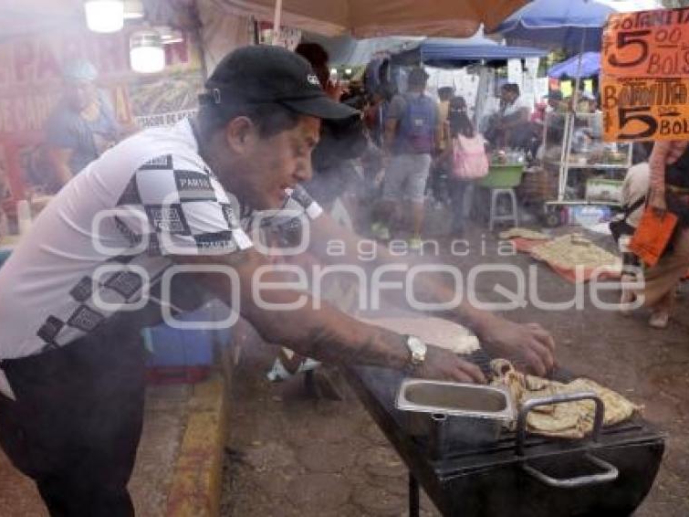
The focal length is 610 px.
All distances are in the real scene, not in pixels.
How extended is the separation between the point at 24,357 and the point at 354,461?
8.37 feet

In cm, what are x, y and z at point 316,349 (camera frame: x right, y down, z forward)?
(-9, 28, 186)

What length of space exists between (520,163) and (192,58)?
654cm

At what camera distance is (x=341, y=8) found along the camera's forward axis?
5371 millimetres

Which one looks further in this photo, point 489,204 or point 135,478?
point 489,204

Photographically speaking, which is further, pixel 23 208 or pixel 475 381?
pixel 23 208

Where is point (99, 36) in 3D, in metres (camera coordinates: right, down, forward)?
(-1.96, -1.78, 4.92)

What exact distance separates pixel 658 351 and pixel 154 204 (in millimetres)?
5234

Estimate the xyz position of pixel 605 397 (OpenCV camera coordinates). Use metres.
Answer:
(0.95, 0.51, 2.23)

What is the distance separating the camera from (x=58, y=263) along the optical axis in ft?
5.91

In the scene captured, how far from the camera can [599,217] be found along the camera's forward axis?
33.9ft

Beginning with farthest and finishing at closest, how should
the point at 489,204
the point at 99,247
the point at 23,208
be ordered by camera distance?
the point at 489,204 → the point at 23,208 → the point at 99,247

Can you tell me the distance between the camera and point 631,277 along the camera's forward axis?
21.9ft

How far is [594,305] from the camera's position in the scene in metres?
6.73

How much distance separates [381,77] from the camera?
1274 cm

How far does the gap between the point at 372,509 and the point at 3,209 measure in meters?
3.24

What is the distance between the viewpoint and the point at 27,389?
191 cm

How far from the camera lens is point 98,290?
181cm

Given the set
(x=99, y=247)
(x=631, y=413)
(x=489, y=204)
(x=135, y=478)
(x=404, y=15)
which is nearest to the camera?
(x=99, y=247)

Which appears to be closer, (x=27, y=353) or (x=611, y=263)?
(x=27, y=353)

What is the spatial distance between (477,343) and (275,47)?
1664 mm

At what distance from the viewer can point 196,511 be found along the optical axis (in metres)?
3.01

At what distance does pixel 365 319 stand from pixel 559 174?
823cm
